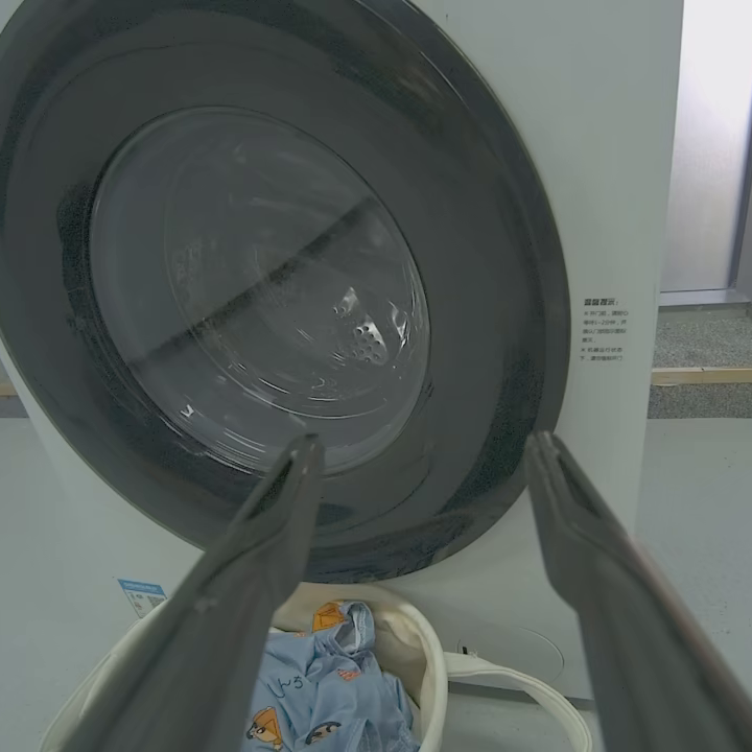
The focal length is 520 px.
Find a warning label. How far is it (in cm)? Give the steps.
Pixel: (606, 316)
Edge pixels: (602, 363), (604, 298)
Size in pixels = √((604 - 602)² + (363 - 298)²) = 65 px
True size ≈ 4.4 cm
Depth = focal length × true size / size in pixels = 520 × 4.4 / 65 = 35.2 cm
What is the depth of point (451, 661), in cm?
42.2
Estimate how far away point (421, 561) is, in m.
0.409
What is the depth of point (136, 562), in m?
0.565
